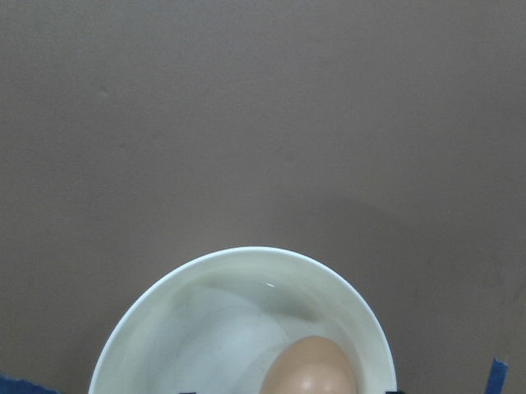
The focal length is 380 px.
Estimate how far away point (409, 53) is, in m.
0.223
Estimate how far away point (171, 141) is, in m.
0.188
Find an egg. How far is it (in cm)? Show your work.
Pixel: (311, 371)
Edge pixels: (273, 365), (350, 365)
Size in pixels = 350 - 273 = 77 px
True size ≈ 3.5 cm
Distance from the camera = focal length × true size / size in pixels = 380 × 3.5 / 77 = 17.3 cm
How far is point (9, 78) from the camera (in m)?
0.176
